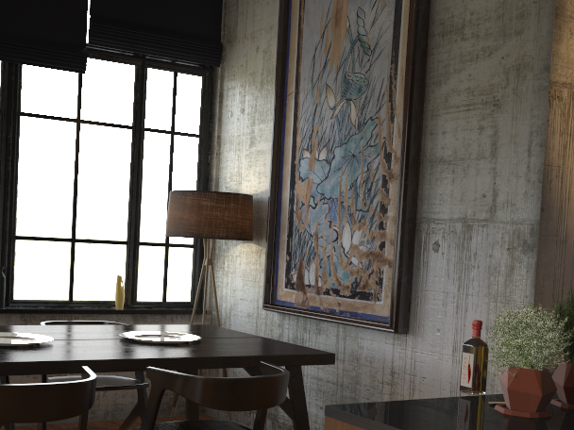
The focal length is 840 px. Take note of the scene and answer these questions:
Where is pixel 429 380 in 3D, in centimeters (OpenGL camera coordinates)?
(92, -108, -544)

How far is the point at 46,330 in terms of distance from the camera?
17.8ft

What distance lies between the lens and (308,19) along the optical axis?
6.75 metres

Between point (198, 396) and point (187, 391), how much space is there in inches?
2.5

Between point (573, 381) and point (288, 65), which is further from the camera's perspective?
point (288, 65)

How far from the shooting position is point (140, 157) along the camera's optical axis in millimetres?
7532

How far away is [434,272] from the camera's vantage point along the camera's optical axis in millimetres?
5479

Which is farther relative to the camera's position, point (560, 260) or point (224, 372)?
point (224, 372)

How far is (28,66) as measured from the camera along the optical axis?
7007mm

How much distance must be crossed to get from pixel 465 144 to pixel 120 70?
3.45 meters

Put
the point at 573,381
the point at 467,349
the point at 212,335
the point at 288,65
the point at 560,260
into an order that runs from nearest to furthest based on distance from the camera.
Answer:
1. the point at 573,381
2. the point at 467,349
3. the point at 560,260
4. the point at 212,335
5. the point at 288,65

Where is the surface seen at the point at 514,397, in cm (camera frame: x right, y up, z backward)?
(56, -45, -208)

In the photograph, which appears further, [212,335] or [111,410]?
[111,410]

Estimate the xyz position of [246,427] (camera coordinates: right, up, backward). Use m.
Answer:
(-0.23, -1.22, -4.70)

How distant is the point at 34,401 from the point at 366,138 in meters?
3.31

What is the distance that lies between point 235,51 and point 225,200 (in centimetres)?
167

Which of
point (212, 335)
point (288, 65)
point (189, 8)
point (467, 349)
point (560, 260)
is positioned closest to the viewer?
point (467, 349)

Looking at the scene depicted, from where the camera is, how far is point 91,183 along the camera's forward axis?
731 cm

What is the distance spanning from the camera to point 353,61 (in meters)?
6.24

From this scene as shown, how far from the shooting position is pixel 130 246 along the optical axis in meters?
7.50

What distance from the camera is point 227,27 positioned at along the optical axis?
7935 millimetres

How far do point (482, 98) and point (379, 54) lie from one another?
102 centimetres

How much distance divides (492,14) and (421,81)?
0.62 metres
